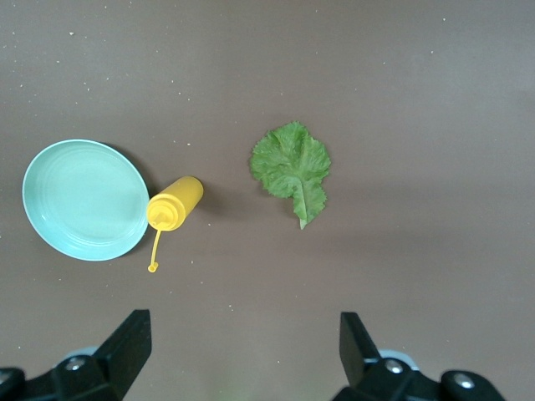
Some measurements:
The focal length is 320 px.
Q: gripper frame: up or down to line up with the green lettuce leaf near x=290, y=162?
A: Up.
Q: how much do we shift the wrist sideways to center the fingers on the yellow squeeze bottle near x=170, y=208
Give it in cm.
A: 10.4 cm left.
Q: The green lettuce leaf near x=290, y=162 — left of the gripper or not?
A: No.
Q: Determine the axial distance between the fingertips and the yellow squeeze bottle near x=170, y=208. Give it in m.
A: 0.222 m.
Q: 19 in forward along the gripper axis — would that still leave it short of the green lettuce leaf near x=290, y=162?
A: No.
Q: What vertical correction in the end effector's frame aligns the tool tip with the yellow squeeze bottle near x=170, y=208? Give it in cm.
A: 2.7 cm up.
